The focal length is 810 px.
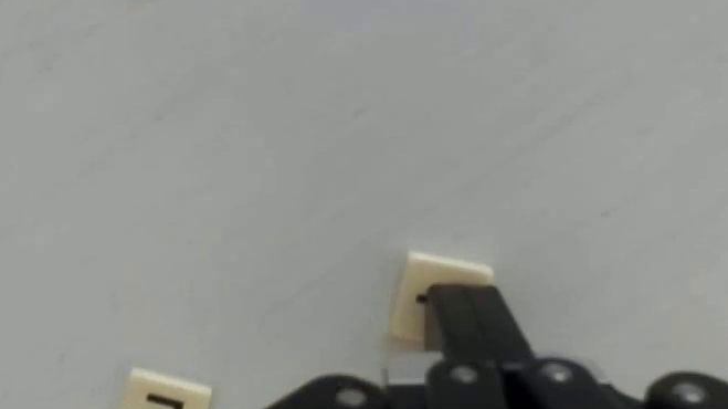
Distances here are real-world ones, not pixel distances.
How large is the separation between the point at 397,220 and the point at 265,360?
0.042 meters

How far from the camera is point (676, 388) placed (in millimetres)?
123

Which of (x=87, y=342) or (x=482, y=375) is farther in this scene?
(x=87, y=342)

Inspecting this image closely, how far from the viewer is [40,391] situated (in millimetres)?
176

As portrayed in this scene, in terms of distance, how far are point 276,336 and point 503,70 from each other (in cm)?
7.4

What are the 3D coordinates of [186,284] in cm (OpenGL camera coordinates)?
(-3.9, -1.7, -17.4)

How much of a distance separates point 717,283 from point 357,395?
0.098m

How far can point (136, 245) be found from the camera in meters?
0.172

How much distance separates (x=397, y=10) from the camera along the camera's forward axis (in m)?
0.167

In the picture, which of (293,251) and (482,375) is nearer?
(482,375)

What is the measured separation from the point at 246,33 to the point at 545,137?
0.215 feet

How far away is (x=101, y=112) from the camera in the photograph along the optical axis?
0.168 meters

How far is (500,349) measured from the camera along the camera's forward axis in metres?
0.139

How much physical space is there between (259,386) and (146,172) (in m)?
0.053

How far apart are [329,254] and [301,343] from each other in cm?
2.1

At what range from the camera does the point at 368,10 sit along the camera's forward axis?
6.57 inches

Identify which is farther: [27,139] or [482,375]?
[27,139]

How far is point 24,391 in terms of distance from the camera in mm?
176

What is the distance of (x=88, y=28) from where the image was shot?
16.5cm

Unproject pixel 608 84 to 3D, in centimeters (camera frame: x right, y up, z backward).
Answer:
(5.0, 2.5, -17.1)

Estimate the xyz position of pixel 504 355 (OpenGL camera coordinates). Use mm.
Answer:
(24, -26, -137)
